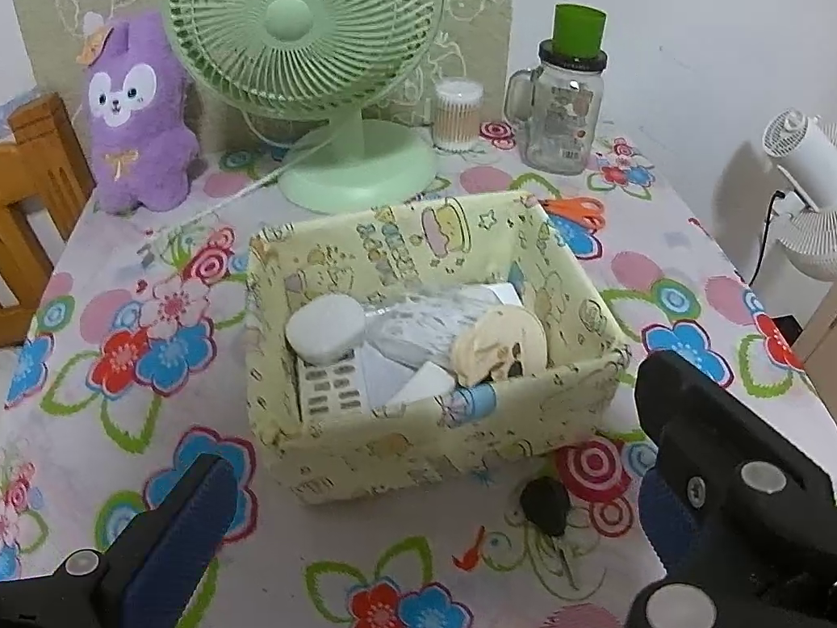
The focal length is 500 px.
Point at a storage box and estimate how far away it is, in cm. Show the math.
Pixel: (381, 254)
Opposite edges: (407, 204), (455, 472)
Apparent size = √((455 − 407)² + (472 − 204)²) = 272 px
True size ≈ 17.7 cm
Distance from the camera = focal length × true size / apparent size = 500 × 17.7 / 272 = 32.5 cm
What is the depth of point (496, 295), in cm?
36.5
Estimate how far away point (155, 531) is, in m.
0.08
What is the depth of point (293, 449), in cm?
21.4
